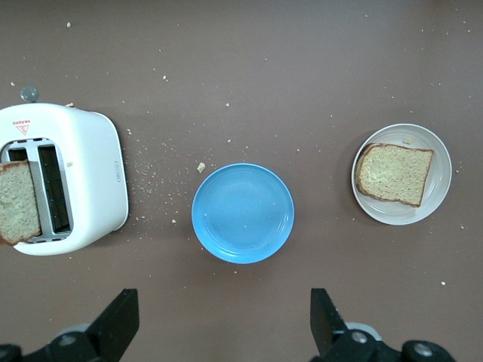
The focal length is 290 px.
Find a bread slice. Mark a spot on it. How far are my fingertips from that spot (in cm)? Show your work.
Where the fingertips would meet: at (225, 294), depth ≈ 16.4 cm
Bread slice: at (17, 202), depth ≈ 38.9 cm
Ahead = object depth - fingertip depth = 38.9 - 16.4 = 22.5 cm
Right of the fingertips ≈ -29.4 cm
Down from the fingertips ≈ -3.8 cm
Straight-line distance = sqrt(ahead^2 + right^2 + down^2) = sqrt(22.5^2 + (-29.4)^2 + (-3.8)^2) = 37.2 cm
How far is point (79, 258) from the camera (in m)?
0.594
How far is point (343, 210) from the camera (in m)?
0.594
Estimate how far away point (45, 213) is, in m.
0.423
